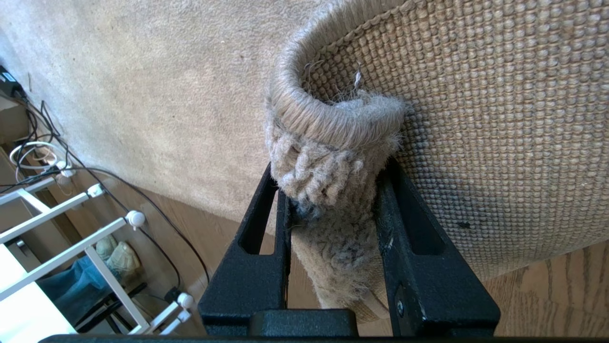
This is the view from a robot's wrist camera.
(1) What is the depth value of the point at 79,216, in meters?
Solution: 1.690 meters.
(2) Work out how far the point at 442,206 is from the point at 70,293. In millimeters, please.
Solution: 1558 millimeters.
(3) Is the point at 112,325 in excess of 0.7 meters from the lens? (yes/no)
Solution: Yes.
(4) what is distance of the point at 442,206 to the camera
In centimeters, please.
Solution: 14.4 centimeters.
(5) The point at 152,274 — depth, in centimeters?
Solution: 124.9 centimeters.
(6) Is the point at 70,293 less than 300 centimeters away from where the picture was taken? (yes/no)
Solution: Yes.
